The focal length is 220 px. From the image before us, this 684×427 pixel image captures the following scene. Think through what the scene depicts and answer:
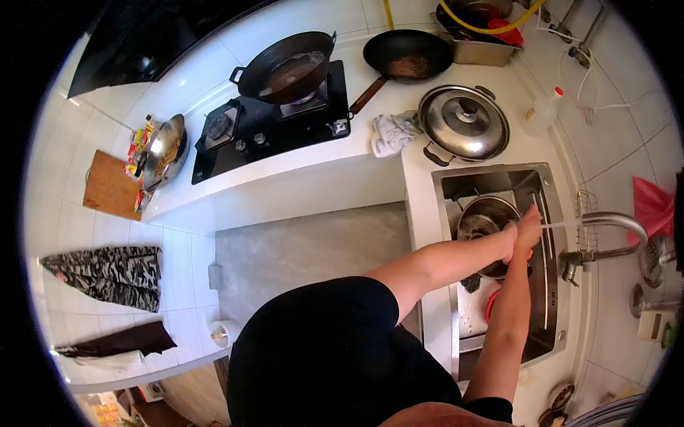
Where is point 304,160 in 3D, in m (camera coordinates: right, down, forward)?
(-0.157, -0.181, 0.620)

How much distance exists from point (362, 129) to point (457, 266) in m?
0.507

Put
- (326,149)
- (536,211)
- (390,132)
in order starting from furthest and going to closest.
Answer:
(326,149), (390,132), (536,211)

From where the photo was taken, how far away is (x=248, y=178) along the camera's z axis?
652 millimetres

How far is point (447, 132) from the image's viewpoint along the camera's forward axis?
550 mm

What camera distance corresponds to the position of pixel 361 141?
0.629 meters

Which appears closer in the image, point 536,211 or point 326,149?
point 536,211

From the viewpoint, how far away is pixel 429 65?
0.637 m

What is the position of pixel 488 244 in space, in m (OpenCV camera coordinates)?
(0.261, 0.046, 0.377)

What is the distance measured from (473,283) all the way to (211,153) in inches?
50.16

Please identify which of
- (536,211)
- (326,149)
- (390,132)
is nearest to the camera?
(536,211)

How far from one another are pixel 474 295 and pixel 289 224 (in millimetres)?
1237

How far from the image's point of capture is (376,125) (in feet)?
1.943

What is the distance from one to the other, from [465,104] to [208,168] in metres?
1.112

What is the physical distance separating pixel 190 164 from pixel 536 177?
1412 mm

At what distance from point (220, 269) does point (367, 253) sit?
48.46 inches

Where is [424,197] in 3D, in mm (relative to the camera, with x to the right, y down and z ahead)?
(183, -66, 575)

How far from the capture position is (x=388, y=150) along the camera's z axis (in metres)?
0.583

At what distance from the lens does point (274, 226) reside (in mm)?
1472

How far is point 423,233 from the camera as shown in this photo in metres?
0.557

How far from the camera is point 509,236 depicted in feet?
1.268

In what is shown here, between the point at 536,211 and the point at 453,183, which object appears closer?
the point at 536,211
